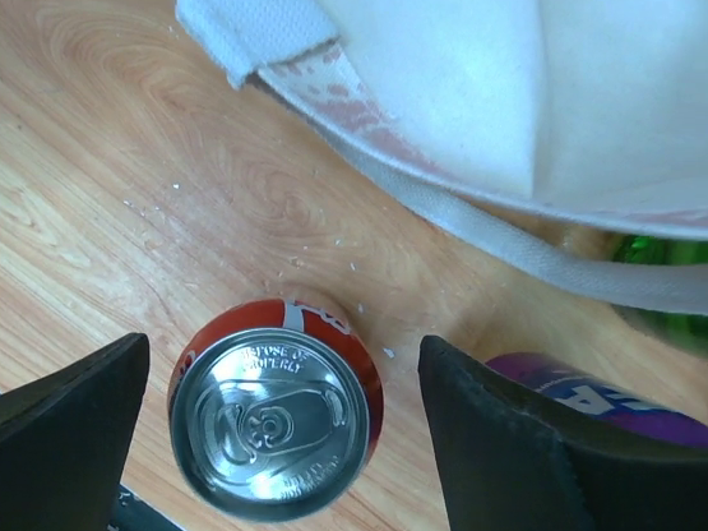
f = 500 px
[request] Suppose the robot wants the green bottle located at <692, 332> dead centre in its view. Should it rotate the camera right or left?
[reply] right
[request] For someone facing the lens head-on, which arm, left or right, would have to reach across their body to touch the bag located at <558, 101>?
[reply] right
